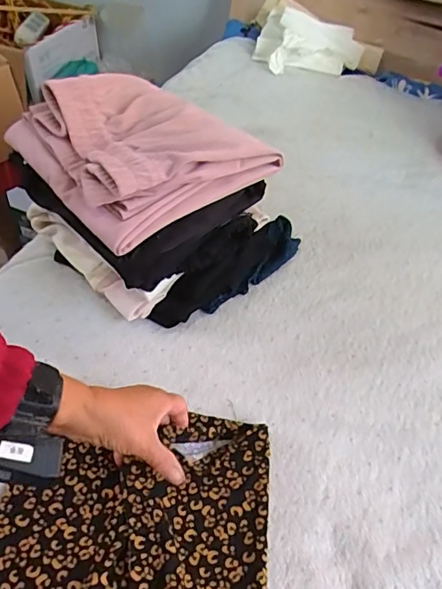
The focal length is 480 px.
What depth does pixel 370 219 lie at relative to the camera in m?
0.798

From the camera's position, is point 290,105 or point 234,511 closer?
point 234,511

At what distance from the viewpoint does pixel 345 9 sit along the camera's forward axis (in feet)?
3.720

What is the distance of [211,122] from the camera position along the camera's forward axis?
0.605 meters

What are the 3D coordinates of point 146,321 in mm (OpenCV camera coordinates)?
(-97, 35, 624)

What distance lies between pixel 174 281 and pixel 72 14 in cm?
106.6

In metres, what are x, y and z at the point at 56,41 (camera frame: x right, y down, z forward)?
(-0.423, -0.651, 1.253)

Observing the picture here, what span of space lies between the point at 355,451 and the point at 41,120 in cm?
52.3

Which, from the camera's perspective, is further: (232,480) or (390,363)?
(390,363)

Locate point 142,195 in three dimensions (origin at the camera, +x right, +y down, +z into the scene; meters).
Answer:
(-0.084, -0.105, 0.512)

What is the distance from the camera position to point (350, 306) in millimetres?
668

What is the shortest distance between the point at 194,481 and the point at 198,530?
0.150 ft

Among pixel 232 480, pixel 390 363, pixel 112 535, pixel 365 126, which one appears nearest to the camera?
pixel 112 535

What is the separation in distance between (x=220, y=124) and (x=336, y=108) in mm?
489

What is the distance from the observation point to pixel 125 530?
440mm

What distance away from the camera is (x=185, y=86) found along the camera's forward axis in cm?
98.8

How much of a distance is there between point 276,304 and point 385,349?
15.4cm

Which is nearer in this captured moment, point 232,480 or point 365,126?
point 232,480

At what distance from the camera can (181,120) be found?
60.3 centimetres

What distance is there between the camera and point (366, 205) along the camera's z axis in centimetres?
82.0

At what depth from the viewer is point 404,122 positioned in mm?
996

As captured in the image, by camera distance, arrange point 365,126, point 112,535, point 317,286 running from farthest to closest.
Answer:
point 365,126 → point 317,286 → point 112,535

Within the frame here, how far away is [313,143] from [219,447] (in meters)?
0.633
